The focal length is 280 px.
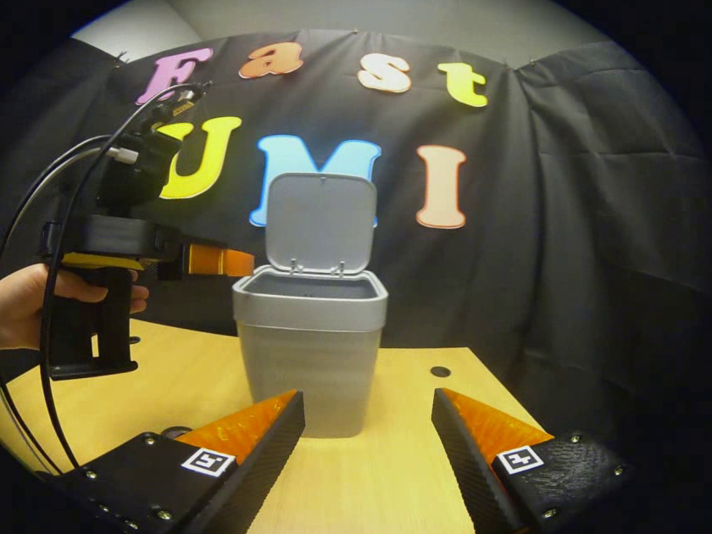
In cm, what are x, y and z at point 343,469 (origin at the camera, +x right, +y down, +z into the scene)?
(-2.6, 35.2, 30.2)

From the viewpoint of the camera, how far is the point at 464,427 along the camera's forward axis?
9.0 centimetres

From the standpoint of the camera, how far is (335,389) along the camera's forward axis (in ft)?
1.163

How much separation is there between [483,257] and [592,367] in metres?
0.578

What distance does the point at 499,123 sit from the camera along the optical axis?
2.453 ft

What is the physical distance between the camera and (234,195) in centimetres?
67.3

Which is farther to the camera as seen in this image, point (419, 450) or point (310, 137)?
point (310, 137)

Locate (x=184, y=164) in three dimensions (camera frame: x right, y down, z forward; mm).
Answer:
(-508, -345, 616)

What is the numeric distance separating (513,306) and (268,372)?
817 millimetres

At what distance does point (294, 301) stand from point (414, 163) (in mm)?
634

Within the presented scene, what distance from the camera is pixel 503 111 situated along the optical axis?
0.739 meters

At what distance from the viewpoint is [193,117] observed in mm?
589

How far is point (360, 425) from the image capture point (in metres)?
0.389

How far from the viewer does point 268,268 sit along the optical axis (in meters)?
0.484

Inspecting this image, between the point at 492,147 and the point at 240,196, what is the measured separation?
82.9cm

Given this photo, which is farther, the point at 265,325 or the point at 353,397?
the point at 353,397

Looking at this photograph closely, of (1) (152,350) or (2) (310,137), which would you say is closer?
(1) (152,350)

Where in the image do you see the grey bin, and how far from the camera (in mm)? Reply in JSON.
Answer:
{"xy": [310, 364], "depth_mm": 338}
